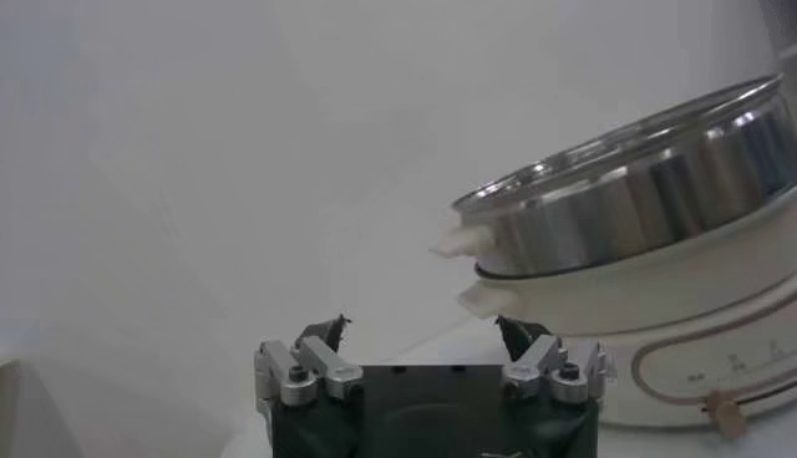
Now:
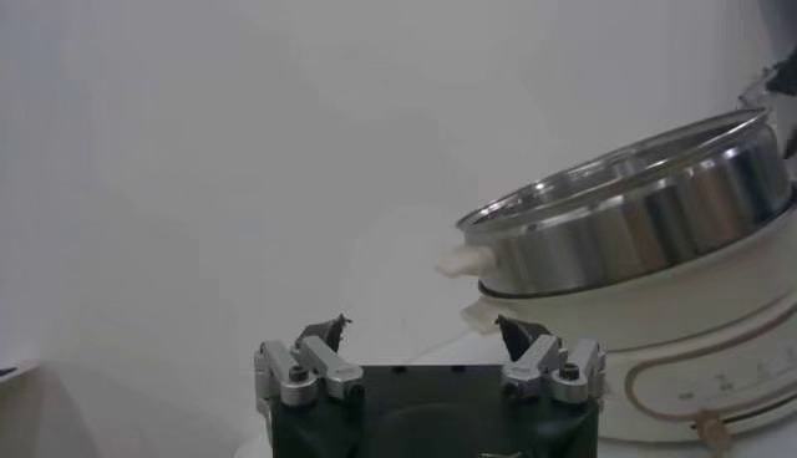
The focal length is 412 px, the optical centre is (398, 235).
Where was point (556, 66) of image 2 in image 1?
[550, 53]
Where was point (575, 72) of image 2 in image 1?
[571, 59]
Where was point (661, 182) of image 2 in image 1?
[667, 152]
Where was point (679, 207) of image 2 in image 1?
[685, 179]
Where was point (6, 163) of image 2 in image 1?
out of view
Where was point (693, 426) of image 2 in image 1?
[703, 409]
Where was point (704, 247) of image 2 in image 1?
[713, 219]
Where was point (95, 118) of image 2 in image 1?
[74, 105]
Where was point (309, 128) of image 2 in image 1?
[299, 115]
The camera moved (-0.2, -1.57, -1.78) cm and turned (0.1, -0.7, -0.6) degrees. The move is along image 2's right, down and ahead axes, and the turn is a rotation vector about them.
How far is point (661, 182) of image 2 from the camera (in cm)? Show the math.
Same point in image 1: (667, 152)
Lens distortion: small
With the camera's turn undone = (667, 152) rotated by (-0.1, 0.7, 0.6) degrees = (675, 155)
Parallax in y = 155 - 182 = -27 px
Pixels from centre = 155 - 235 = -80 px
Depth = (focal length · move down - pixels from centre · move ahead) / parallax = (412 · (-1.57) - (-80) · (-1.78)) / (-27) = (-646.84 - 142.4) / (-27) = -789.24 / (-27) = 29.2 cm
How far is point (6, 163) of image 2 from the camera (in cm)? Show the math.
Same point in image 1: out of view, so can't triangulate
Depth ≈ 57.1 cm
